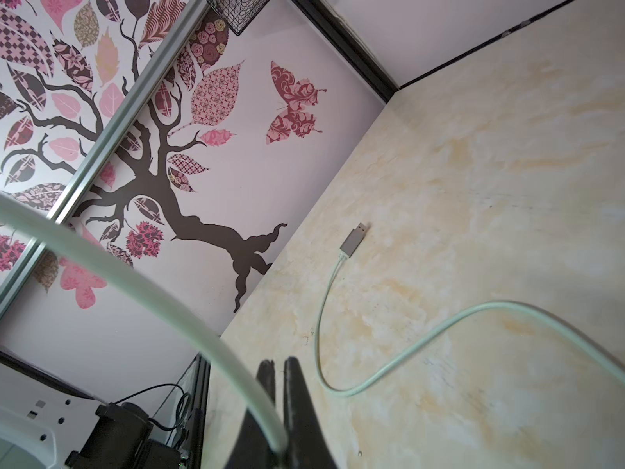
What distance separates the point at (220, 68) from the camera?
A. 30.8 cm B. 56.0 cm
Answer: B. 56.0 cm
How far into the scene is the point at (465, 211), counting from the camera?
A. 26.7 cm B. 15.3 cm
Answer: A. 26.7 cm
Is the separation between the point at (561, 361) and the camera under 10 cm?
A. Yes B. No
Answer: B. No
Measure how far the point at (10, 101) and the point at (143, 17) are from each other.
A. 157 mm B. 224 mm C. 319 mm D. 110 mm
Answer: C. 319 mm
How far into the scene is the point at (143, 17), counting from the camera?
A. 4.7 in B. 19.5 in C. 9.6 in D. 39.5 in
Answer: B. 19.5 in
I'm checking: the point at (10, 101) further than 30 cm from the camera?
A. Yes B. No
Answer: A. Yes
